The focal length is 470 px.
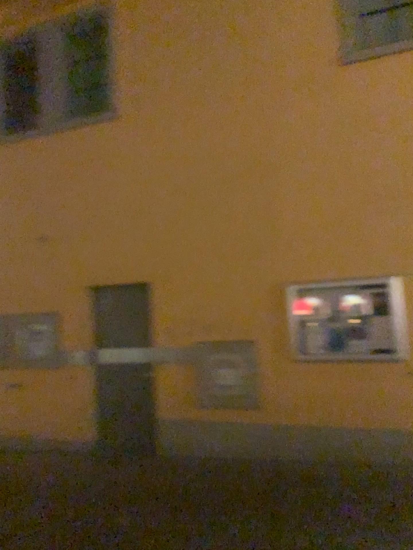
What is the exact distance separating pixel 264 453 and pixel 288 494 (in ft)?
3.04

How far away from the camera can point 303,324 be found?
4781 mm

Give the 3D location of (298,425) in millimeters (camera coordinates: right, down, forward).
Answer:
(956, 1602, 4766)

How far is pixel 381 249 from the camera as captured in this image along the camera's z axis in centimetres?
459

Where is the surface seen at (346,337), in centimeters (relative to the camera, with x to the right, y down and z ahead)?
(140, 68, 463)

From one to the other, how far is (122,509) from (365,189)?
3.72m

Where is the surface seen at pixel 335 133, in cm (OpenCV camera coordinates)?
(135, -141, 482)

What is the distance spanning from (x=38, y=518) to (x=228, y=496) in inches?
62.5

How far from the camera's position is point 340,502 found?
12.1ft

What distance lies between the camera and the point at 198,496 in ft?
13.4

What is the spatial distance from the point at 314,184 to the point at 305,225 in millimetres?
434

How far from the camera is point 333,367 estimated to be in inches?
183

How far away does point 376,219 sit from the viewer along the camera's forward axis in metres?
4.61

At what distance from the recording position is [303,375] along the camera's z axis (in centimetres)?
477

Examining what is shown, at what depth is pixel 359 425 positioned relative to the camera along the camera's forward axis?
4.53m

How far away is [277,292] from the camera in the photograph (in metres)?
4.91
